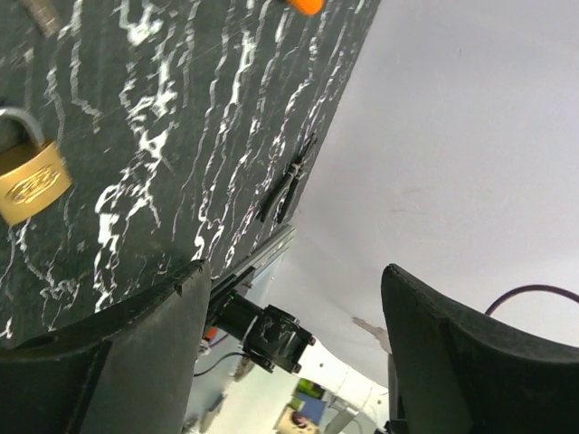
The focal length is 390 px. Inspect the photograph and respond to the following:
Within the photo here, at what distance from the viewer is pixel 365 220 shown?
796mm

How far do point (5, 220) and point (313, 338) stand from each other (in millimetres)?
473

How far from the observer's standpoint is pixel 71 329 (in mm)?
84

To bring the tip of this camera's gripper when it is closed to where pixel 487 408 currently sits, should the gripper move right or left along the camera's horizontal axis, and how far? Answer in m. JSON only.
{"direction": "right", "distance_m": 0.031}

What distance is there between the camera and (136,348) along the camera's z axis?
3.27 inches

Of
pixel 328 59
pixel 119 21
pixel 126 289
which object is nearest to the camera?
pixel 119 21

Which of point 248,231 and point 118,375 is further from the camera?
point 248,231

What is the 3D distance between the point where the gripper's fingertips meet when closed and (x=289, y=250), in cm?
74.2

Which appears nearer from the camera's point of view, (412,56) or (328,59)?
(328,59)

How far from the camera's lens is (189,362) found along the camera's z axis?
0.402ft

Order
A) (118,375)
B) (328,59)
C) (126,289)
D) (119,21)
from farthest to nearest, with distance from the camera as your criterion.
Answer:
1. (328,59)
2. (126,289)
3. (119,21)
4. (118,375)

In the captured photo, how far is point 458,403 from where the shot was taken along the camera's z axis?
0.246 feet

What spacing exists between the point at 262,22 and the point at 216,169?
0.142 meters

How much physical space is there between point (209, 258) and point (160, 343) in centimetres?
40.6

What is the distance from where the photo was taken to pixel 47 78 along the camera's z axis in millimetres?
185

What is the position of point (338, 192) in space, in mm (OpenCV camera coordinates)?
(101, -51, 797)

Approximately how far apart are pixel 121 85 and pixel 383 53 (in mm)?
573

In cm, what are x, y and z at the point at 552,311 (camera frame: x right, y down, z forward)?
(49.0, 17.6, 70.8)

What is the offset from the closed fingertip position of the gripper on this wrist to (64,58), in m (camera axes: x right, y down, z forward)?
(-0.109, -0.095, 0.039)

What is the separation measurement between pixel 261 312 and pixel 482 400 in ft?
1.836

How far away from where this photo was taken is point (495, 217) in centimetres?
70.6

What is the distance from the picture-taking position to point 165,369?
0.101 metres

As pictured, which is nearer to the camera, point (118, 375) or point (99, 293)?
point (118, 375)

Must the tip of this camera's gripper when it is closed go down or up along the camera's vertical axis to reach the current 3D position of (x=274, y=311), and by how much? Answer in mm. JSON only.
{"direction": "down", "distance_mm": 126}

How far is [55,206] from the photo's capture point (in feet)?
0.746

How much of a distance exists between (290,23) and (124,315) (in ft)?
1.196

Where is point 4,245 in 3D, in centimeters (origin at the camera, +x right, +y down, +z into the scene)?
(-15.1, 1.5, 20.9)
